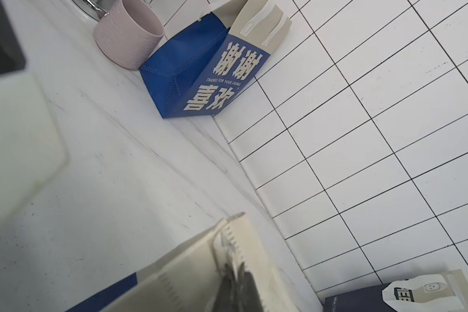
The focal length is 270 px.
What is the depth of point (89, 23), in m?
0.509
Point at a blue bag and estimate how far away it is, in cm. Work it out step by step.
Pixel: (198, 71)
Edges: (157, 108), (273, 4)
Apparent size = sqrt((273 - 157)**2 + (108 - 4)**2) = 156 px
Real size ~ 27.8 cm
Depth = focal length * real size / apparent size = 270 * 27.8 / 156 = 48.1 cm
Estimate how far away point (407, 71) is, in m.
0.526
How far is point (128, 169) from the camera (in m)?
0.406
